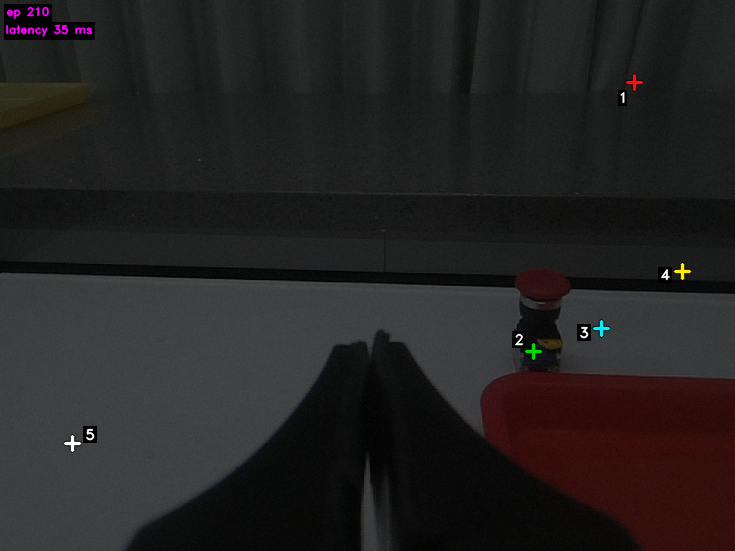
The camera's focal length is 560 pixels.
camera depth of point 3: 49 centimetres.
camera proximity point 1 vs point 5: Point 5.
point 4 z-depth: 54 centimetres.
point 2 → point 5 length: 32 centimetres.
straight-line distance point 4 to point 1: 67 centimetres.
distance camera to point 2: 42 centimetres.
